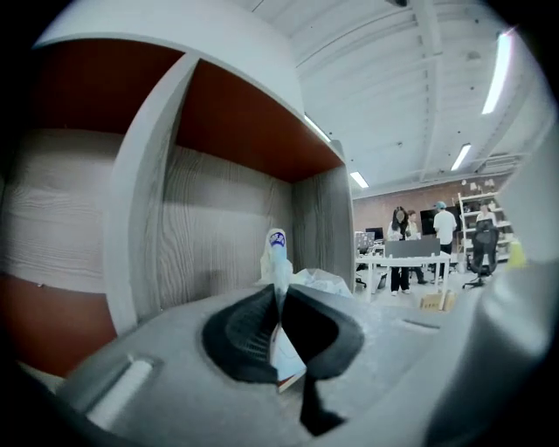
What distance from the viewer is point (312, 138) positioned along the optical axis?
0.155 metres

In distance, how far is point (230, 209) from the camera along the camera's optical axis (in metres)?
0.196

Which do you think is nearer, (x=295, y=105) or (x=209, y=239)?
(x=209, y=239)

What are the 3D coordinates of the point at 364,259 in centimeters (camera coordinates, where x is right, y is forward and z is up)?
(127.6, 174.5, -56.5)

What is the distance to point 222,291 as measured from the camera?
0.567 feet

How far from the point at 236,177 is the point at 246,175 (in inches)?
0.84

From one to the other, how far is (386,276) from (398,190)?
299.8cm

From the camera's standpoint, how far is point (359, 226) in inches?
168.40

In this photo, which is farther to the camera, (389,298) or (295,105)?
(389,298)

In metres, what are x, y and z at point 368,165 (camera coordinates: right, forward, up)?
(2.246, 2.835, 1.449)

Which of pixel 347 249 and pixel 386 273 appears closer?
pixel 347 249

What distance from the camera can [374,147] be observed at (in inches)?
84.16

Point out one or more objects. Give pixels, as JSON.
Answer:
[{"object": "crinkled pack", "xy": [316, 281]}]

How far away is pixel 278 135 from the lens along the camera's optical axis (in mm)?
150

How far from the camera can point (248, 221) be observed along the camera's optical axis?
21.7cm

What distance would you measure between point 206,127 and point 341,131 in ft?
8.365

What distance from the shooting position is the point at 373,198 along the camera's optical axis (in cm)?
398.6

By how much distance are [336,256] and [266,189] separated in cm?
17.6
